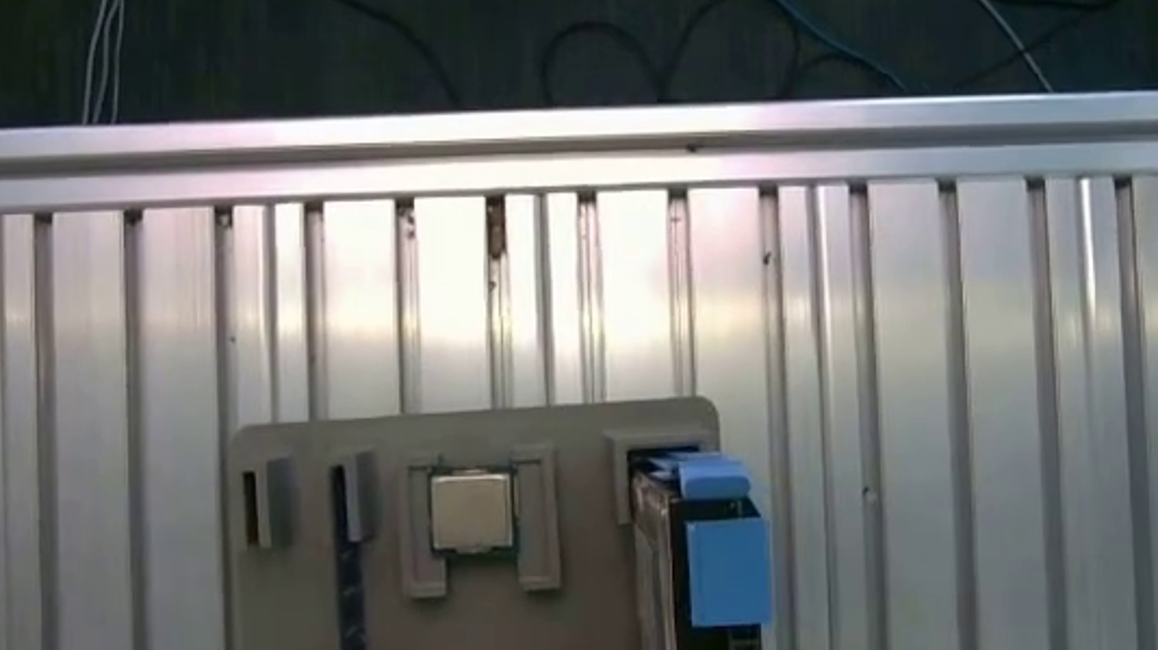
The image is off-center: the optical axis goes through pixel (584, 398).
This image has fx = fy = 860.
Q: pos of the disk relative to cam, x right, y down, z forward, in cm
A: (3.4, 4.0, 21.3)
Q: Determine the vector, in cm, from the camera's origin to the small square chip, with components along x right, y down, z forward.
A: (-4.7, 4.6, 35.1)
